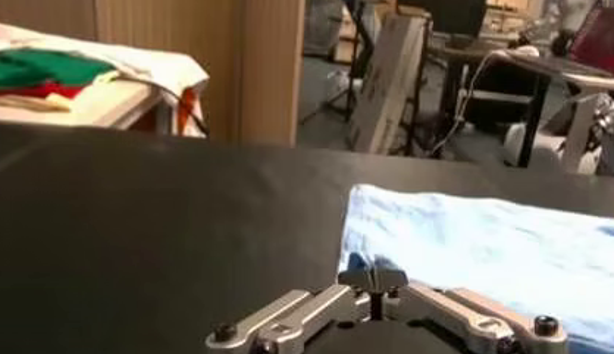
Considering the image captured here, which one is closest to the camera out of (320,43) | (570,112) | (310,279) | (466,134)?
(310,279)

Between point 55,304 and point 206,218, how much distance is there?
0.14 m

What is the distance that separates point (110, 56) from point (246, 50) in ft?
3.40

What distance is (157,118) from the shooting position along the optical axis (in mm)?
1156

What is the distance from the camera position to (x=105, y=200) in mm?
443

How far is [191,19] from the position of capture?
1.80 metres

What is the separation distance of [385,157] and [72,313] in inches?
15.46

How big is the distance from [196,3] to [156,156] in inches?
55.04

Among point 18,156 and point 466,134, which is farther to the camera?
point 466,134

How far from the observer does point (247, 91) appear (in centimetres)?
190.7

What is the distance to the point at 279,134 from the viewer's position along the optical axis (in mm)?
1635

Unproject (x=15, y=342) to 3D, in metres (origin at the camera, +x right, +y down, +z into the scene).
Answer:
(-0.161, 0.092, 0.286)

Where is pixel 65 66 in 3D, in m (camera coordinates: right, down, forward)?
(-0.360, -0.166, 0.752)

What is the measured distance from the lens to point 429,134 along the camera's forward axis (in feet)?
8.29

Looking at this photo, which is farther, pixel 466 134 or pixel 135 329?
pixel 466 134

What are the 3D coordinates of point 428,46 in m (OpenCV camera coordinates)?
(0.612, -0.657, 2.362)

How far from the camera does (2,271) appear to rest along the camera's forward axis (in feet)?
1.13

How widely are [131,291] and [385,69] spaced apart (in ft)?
8.38

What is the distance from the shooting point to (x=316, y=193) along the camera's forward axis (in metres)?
0.49

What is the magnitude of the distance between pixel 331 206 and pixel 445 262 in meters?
0.13

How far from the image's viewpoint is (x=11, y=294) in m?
0.32

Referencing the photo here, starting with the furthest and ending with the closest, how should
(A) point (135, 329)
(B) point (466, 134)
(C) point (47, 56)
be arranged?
(B) point (466, 134) > (C) point (47, 56) > (A) point (135, 329)

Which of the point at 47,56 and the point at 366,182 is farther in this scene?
the point at 47,56
